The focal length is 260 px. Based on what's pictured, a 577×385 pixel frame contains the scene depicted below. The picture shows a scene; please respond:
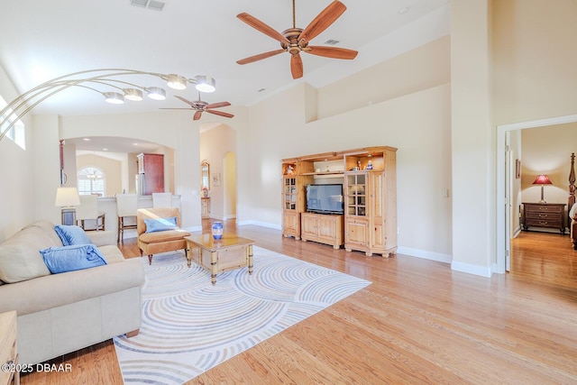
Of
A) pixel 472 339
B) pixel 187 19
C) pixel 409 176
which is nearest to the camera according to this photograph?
pixel 472 339

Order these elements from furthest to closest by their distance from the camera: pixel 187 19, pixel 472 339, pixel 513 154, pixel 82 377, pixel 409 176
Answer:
pixel 513 154
pixel 409 176
pixel 187 19
pixel 472 339
pixel 82 377

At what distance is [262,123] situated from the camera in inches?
332

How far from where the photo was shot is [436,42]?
468 cm

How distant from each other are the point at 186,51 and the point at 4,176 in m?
3.13

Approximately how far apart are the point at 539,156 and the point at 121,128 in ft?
36.2

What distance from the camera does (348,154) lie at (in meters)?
5.31

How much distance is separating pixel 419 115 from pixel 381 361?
415cm

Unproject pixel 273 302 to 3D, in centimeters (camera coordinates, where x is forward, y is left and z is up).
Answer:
(303, 17, -129)

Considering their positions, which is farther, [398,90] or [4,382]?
[398,90]

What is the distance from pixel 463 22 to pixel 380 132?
6.82 feet

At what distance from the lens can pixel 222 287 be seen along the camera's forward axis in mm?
3488

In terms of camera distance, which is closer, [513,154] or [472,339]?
[472,339]

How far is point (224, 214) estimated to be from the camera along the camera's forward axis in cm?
1026

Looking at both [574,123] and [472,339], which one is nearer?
[472,339]

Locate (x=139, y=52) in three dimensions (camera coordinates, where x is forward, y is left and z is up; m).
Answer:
(3.89, 2.24, 2.10)

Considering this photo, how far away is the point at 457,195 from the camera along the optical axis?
3982mm

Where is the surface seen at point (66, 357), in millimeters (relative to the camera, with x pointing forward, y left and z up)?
(2076, 1784, -1324)

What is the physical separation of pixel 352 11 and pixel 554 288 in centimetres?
471

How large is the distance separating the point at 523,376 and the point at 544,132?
7.74 m

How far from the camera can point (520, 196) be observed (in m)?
7.12

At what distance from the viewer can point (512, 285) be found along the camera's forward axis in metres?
3.43

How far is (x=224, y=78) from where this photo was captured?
579cm
